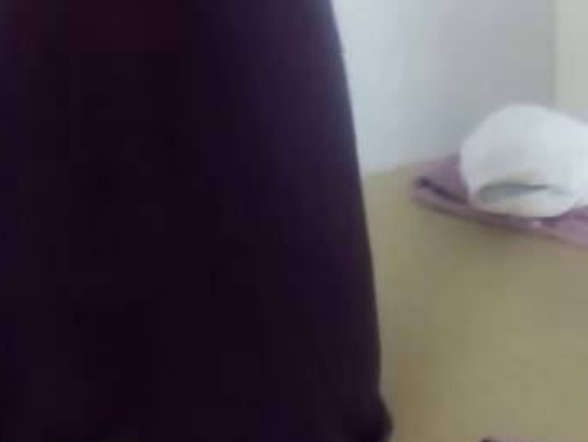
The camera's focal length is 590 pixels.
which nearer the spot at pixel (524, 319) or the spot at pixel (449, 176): the spot at pixel (524, 319)
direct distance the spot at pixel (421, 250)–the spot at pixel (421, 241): 18 mm
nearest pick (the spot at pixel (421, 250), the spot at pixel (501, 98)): the spot at pixel (421, 250)
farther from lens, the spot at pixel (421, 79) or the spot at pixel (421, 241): the spot at pixel (421, 79)
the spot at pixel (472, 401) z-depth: 303 mm
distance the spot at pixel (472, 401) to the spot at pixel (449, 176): 302 mm
